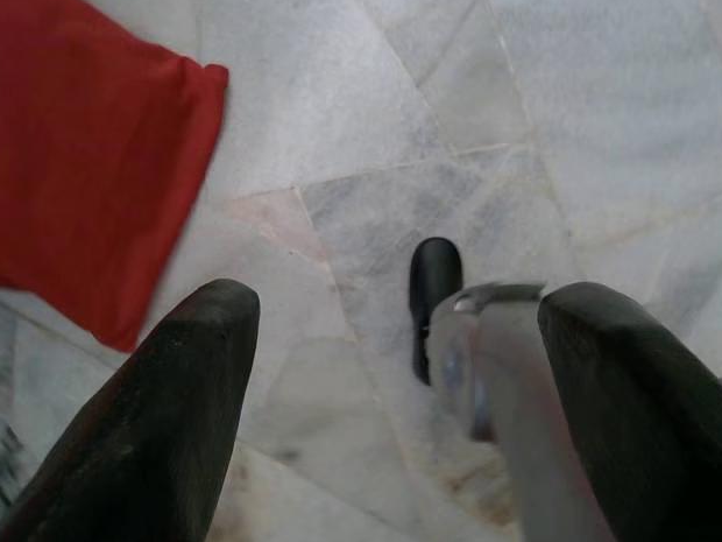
[request] depth from camera for the surface at (278, 352)
A. 43.8 inches B. 25.4 inches
[reply] B. 25.4 inches
[request] depth from camera for the surface at (268, 135)
A. 38.5 inches B. 24.6 inches C. 10.0 inches D. 15.7 inches
[reply] B. 24.6 inches
[request] depth from camera for the surface at (318, 525)
A. 26.2 inches B. 12.2 inches
[reply] A. 26.2 inches
[request] depth from camera for the surface at (134, 210)
A. 12.8 inches B. 40.3 inches C. 22.7 inches
[reply] C. 22.7 inches
[request] depth from camera for the surface at (283, 232)
A. 11.5 inches B. 25.0 inches C. 17.0 inches D. 7.8 inches
[reply] B. 25.0 inches
[request] depth from camera for the surface at (396, 19)
A. 15.6 inches B. 23.9 inches
[reply] B. 23.9 inches
[request] Depth estimate for the surface at (551, 138), please.
A. 24.4 inches B. 45.6 inches C. 7.0 inches D. 13.0 inches
[reply] A. 24.4 inches
[request] How far do you reckon the surface at (283, 232) is from the surface at (268, 135)?
A. 3.5 inches B. 5.0 inches
[reply] B. 5.0 inches
